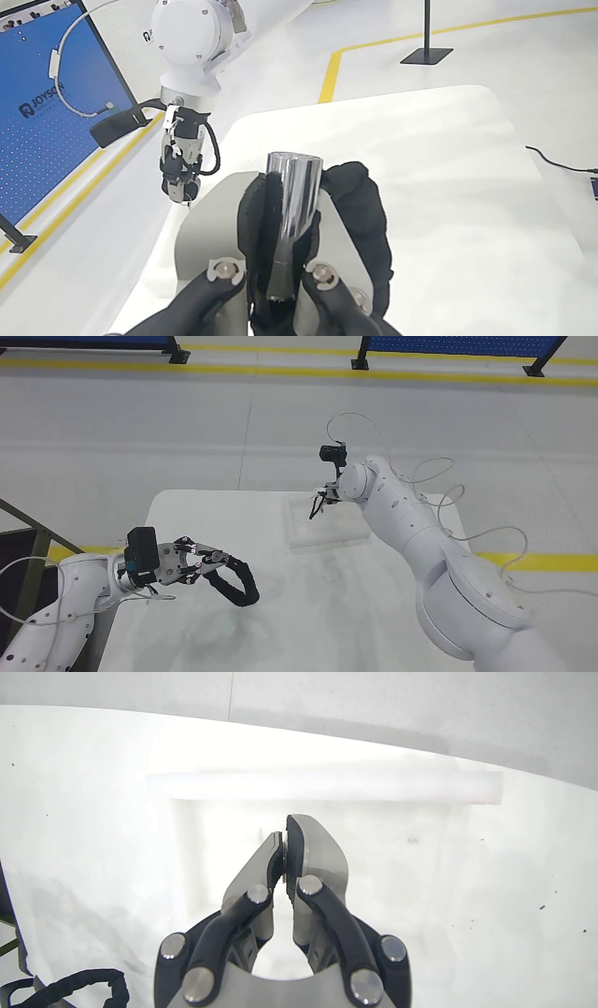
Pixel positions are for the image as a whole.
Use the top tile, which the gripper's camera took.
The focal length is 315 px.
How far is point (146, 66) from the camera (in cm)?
304.0
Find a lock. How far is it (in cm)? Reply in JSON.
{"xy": [292, 215], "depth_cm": 10.4}
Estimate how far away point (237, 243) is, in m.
0.094
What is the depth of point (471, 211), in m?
0.427
